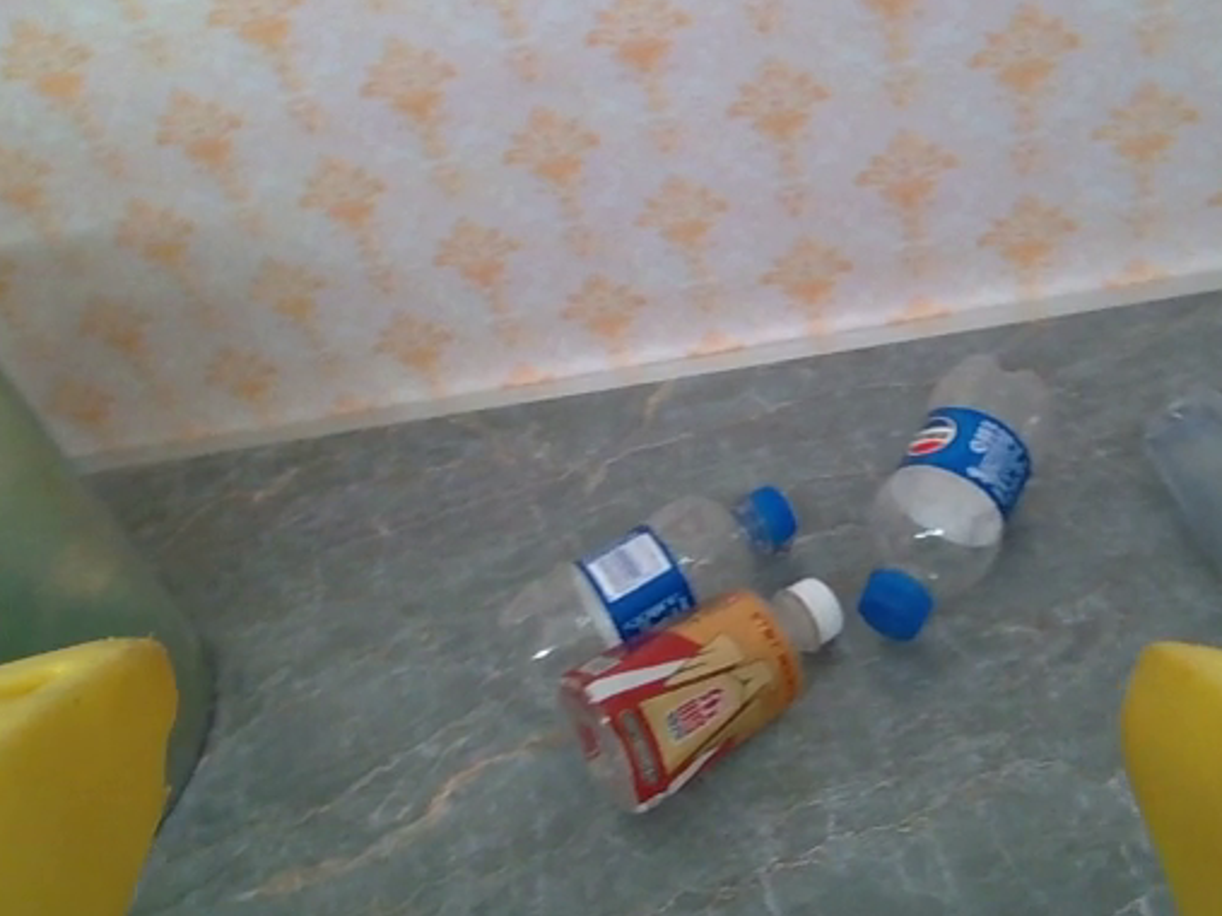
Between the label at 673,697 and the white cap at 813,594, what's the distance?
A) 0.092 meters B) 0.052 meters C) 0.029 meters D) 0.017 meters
A
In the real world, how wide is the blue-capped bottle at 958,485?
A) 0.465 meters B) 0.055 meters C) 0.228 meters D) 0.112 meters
B
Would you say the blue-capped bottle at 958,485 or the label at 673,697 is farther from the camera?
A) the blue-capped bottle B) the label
A
